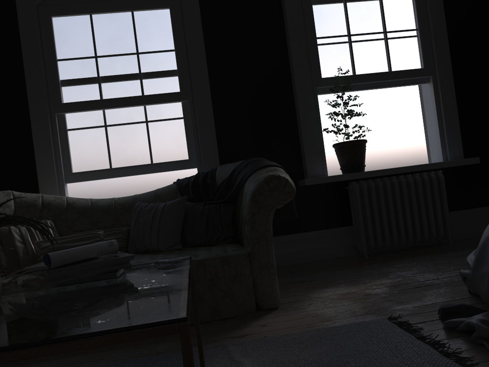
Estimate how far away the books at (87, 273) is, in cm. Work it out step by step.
Endpoints: (43, 278), (129, 267)
Real span ≈ 34.6 cm
Span in the image = sqrt((129 - 43)^2 + (278 - 267)^2) = 87 px
Focal length ≈ 420 px
Distance = focal length * real span / span in the image = 420 * 34.6 / 87 = 167.0 cm
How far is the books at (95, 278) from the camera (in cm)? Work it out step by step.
Endpoints: (57, 286), (125, 271)
Real span ≈ 27.5 cm
Span in the image = sqrt((125 - 57)^2 + (286 - 271)^2) = 70 px
Distance = focal length * real span / span in the image = 420 * 27.5 / 70 = 165.0 cm
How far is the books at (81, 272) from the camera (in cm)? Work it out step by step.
Endpoints: (42, 277), (130, 263)
Real span ≈ 35.9 cm
Span in the image = sqrt((130 - 42)^2 + (277 - 263)^2) = 89 px
Distance = focal length * real span / span in the image = 420 * 35.9 / 89 = 169.4 cm
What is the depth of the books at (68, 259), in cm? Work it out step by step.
Endpoints: (10, 277), (118, 247)
Real span ≈ 44.0 cm
Span in the image = sqrt((118 - 10)^2 + (277 - 247)^2) = 112 px
Distance = focal length * real span / span in the image = 420 * 44.0 / 112 = 165.0 cm
